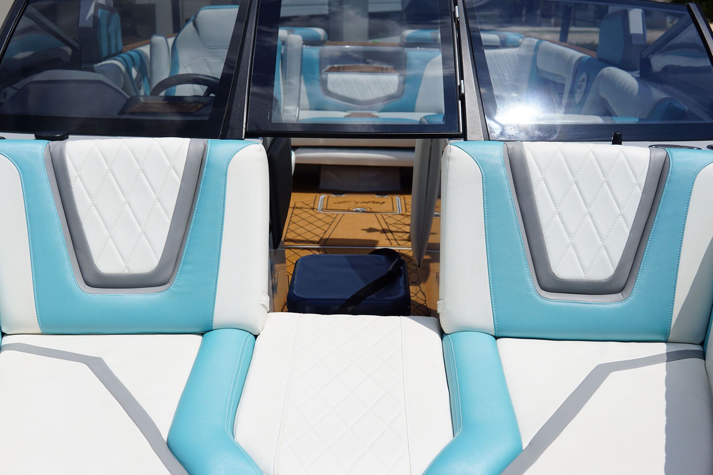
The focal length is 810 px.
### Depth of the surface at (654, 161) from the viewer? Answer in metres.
2.00 m

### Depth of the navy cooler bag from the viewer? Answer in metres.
2.43 m

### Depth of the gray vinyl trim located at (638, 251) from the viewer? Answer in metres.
2.02 m

